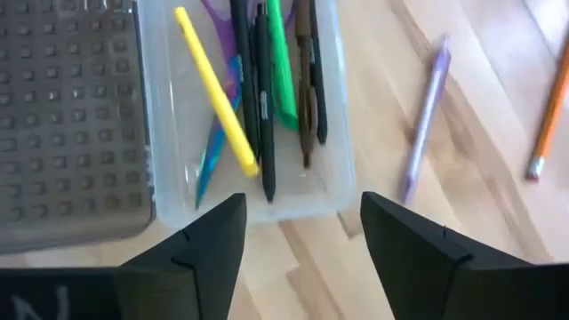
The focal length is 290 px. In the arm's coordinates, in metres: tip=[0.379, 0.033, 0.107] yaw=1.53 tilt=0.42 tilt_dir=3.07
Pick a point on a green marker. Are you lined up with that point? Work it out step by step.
Green marker: pixel (282, 71)
Spot straight below the gripper: (294, 193)
Gap right in the picture ~ -0.011 m
Gap up in the picture ~ 0.091 m
Picture right, in the arm's axes = (cos(yaw), sin(yaw)) = (cos(1.53), sin(1.53)) = (0.041, 0.999)
Picture up, in the arm's axes = (-sin(yaw), cos(yaw)) = (-0.999, 0.041)
Move = gap right * picture right + gap up * picture up = -0.011 * (0.041, 0.999) + 0.091 * (-0.999, 0.041) = (-0.091, -0.007) m
New position = tip + move = (0.379, 0.033) + (-0.091, -0.007) = (0.288, 0.026) m
Length of the move = sqrt((-0.091)**2 + (-0.007)**2) = 0.091 m
Lined up (within 0.02 m)? 0.091 >= 0.02, so no
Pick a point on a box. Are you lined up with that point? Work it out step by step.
Box: pixel (309, 191)
Spot straight below the gripper: (294, 193)
Gap right in the picture ~ 0.012 m
Gap up in the picture ~ 0.000 m
Picture right, in the arm's axes = (cos(yaw), sin(yaw)) = (cos(1.53), sin(1.53)) = (0.041, 0.999)
Picture up, in the arm's axes = (-sin(yaw), cos(yaw)) = (-0.999, 0.041)
Move = gap right * picture right + gap up * picture up = 0.012 * (0.041, 0.999) + 0.000 * (-0.999, 0.041) = (0.000, 0.012) m
New position = tip + move = (0.379, 0.033) + (0.000, 0.012) = (0.379, 0.045) m
Length of the move = sqrt(0.000**2 + 0.012**2) = 0.012 m
Lined up (within 0.02 m)? 0.012 < 0.02, so yes
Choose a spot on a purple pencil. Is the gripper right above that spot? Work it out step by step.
Purple pencil: pixel (424, 116)
Spot straight below the gripper: (294, 193)
Gap right in the picture ~ 0.107 m
Gap up in the picture ~ 0.062 m
Picture right, in the arm's axes = (cos(yaw), sin(yaw)) = (cos(1.53), sin(1.53)) = (0.041, 0.999)
Picture up, in the arm's axes = (-sin(yaw), cos(yaw)) = (-0.999, 0.041)
Move = gap right * picture right + gap up * picture up = 0.107 * (0.041, 0.999) + 0.062 * (-0.999, 0.041) = (-0.058, 0.109) m
New position = tip + move = (0.379, 0.033) + (-0.058, 0.109) = (0.321, 0.142) m
Length of the move = sqrt((-0.058)**2 + 0.109**2) = 0.123 m
Lined up (within 0.02 m)? 0.123 >= 0.02, so no
